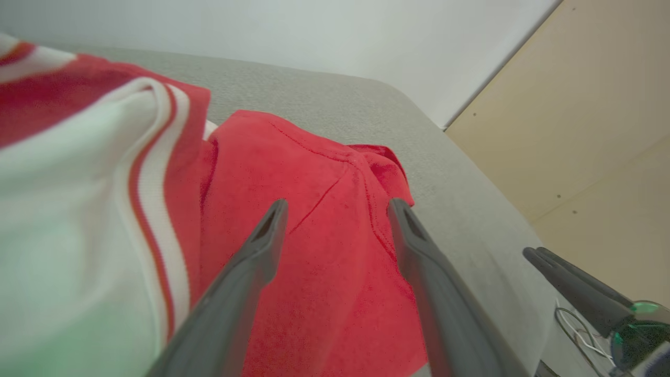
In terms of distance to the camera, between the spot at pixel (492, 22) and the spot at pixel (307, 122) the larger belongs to the spot at pixel (492, 22).
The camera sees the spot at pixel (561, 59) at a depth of 73.1 cm.
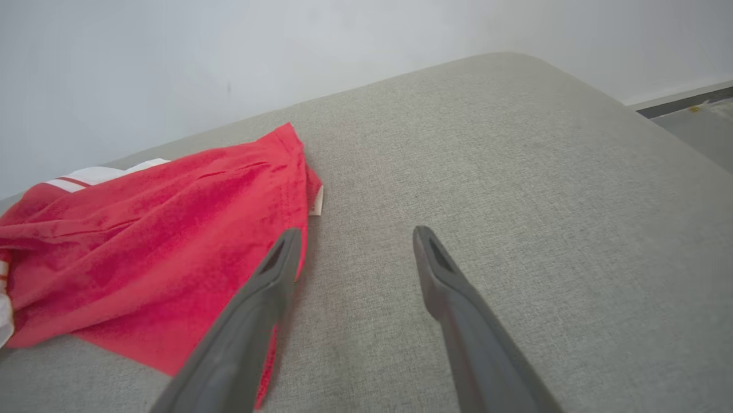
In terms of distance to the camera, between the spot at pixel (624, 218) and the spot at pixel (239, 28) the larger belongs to the spot at pixel (239, 28).
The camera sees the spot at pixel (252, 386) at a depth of 6.9 cm.
